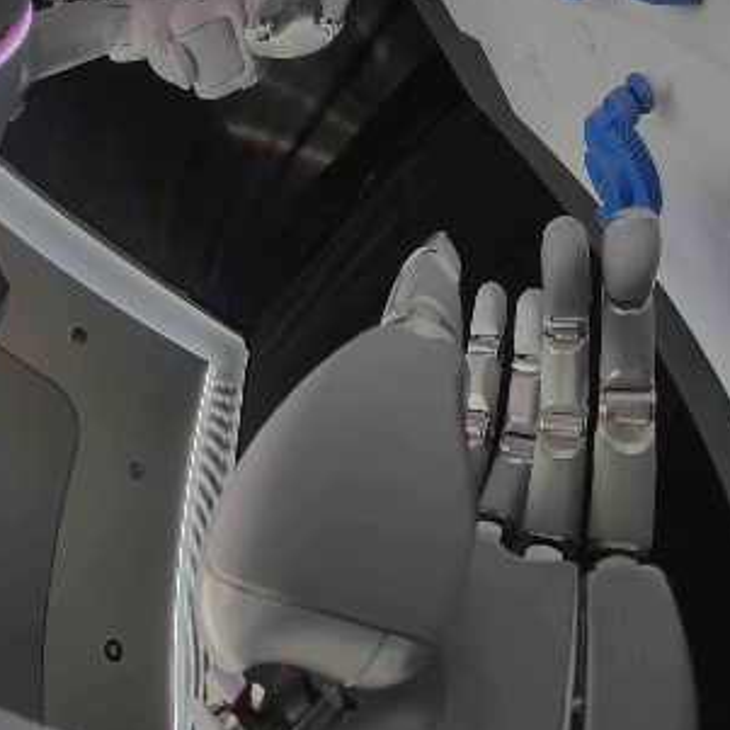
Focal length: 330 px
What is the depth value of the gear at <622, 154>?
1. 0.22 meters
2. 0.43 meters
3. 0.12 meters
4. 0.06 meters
3
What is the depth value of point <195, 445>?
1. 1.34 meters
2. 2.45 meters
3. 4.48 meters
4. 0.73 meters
1
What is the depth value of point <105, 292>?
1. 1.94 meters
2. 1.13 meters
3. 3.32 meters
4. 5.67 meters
2
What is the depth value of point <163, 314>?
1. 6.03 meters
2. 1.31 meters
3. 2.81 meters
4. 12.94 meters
2
